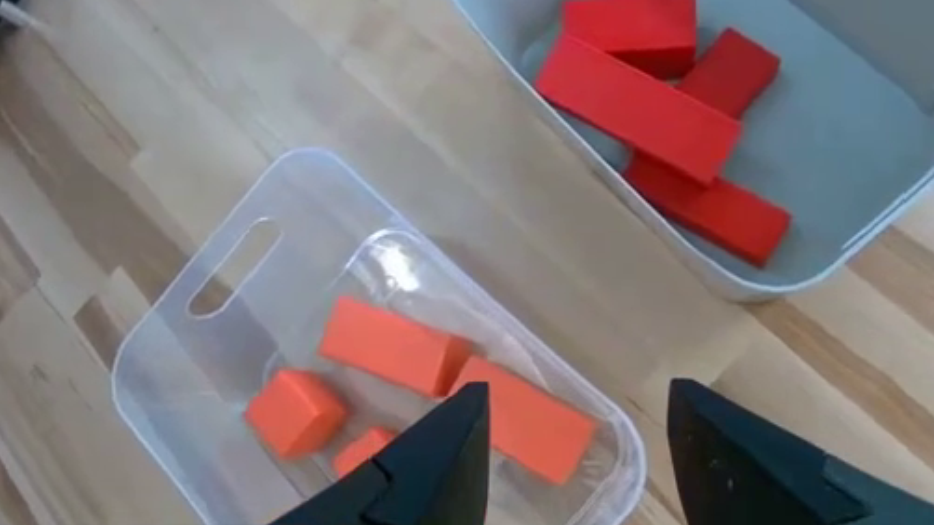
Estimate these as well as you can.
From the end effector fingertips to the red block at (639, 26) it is 23.0 cm.
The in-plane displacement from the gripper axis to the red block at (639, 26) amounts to 4.1 cm right and 7.7 cm up.
